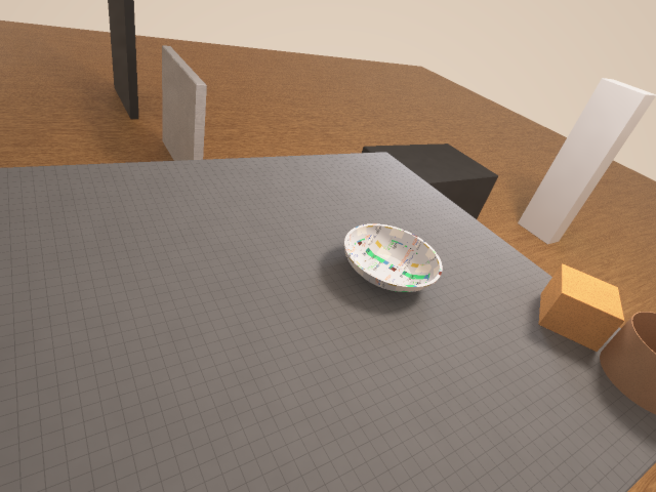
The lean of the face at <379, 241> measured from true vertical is 51 deg.
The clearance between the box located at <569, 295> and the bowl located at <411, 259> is 191 millimeters.
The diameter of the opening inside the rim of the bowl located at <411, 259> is 166 millimeters.
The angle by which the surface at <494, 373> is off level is 0 deg.
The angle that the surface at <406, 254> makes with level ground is 35 deg.
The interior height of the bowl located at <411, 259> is 39 millimeters.
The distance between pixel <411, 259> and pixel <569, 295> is 263 millimeters.
